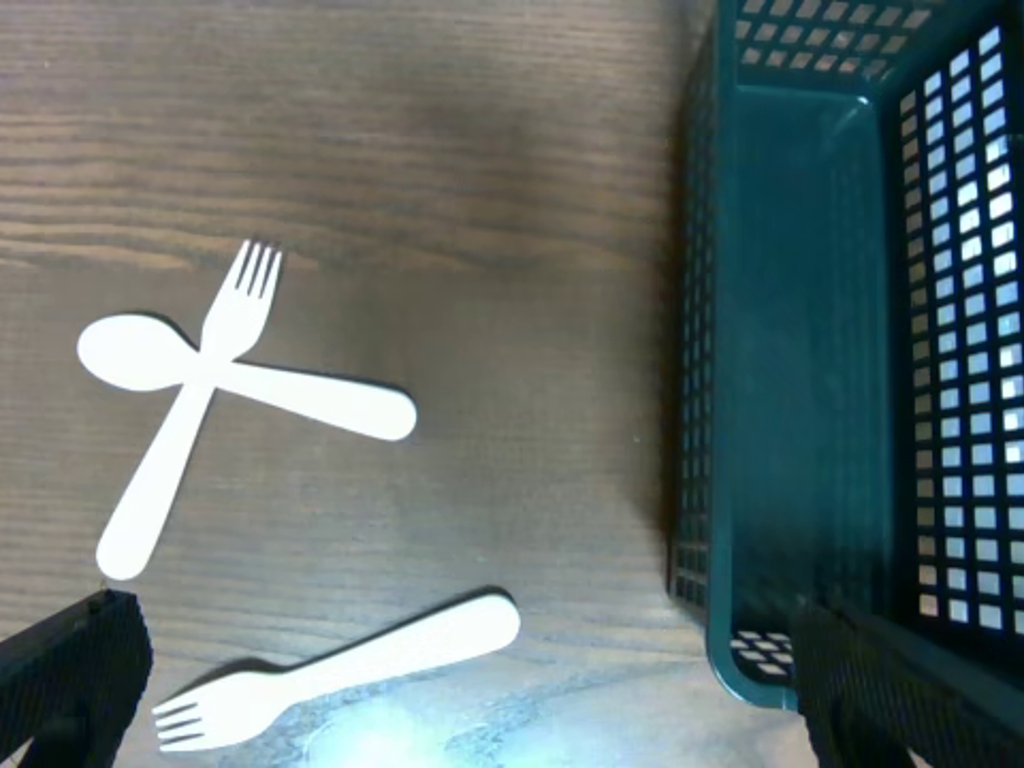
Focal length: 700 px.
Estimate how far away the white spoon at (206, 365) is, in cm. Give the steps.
Real span ≈ 15.9 cm
Opposite edges: (80, 341), (415, 406)
Span in the image = √((415 − 80)² + (406 − 341)²) = 341 px
Distance from the camera = focal length × real span ÷ span in the image = 700 × 15.9 ÷ 341 = 32.6 cm
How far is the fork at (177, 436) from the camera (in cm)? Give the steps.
Real span ≈ 16.5 cm
Opposite edges: (109, 574), (272, 248)
Span in the image = √((272 − 109)² + (574 − 248)²) = 364 px
Distance from the camera = focal length × real span ÷ span in the image = 700 × 16.5 ÷ 364 = 31.7 cm
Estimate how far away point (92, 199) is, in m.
0.336
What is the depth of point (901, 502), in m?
0.311
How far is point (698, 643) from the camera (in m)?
0.305
